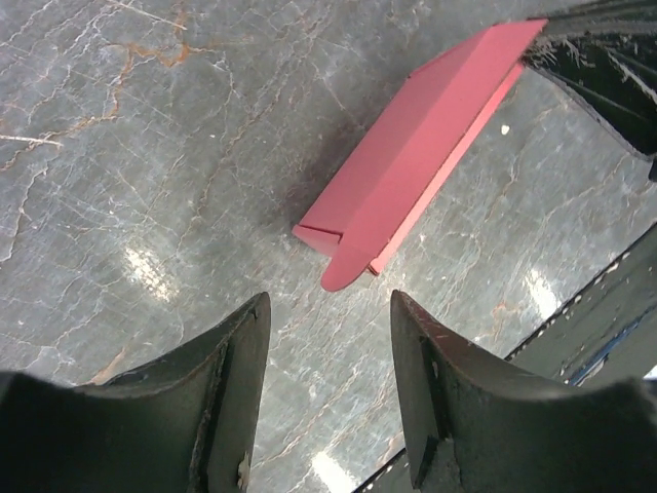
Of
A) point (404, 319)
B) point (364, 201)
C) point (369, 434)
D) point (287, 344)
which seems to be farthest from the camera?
point (369, 434)

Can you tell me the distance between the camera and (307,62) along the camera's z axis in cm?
23.6

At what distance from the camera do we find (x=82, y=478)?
0.143 ft

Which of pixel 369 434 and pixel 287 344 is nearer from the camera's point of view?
pixel 287 344

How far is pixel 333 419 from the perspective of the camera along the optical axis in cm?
27.5

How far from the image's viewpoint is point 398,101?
0.24 meters

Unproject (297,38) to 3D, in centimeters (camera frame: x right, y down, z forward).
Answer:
(-2.2, -12.1, 23.3)

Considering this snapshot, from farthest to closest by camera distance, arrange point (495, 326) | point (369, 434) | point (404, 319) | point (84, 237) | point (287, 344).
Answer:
point (495, 326), point (369, 434), point (287, 344), point (84, 237), point (404, 319)

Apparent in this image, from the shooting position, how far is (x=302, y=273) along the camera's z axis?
254 millimetres

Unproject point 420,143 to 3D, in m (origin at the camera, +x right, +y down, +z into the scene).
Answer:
(0.037, -0.045, 0.172)

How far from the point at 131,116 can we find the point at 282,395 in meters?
0.19

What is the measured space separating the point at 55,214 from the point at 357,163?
0.531 feet

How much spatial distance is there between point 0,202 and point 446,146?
0.22m

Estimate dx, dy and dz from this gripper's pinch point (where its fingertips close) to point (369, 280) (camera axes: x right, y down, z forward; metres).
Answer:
(0.025, 0.003, 0.119)

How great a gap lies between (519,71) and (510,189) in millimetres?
125

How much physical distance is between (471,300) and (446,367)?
23.1cm

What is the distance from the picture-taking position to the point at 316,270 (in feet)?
0.84

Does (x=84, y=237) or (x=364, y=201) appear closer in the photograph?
(x=364, y=201)

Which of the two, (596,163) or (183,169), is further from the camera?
(596,163)

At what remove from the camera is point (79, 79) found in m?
0.20

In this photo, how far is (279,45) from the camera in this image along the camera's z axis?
230 millimetres

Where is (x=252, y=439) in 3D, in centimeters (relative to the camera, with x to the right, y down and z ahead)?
(-2.3, 5.4, 11.3)

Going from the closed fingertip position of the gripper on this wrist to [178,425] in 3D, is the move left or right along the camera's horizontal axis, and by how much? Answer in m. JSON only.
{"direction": "left", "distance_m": 0.022}

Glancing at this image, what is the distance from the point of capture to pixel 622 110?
173 millimetres

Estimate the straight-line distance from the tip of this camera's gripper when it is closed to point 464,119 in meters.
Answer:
0.10

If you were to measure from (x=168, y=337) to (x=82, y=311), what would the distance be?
0.05 meters

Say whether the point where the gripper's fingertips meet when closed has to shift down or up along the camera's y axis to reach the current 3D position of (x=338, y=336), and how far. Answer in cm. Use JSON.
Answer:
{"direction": "down", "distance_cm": 3.9}
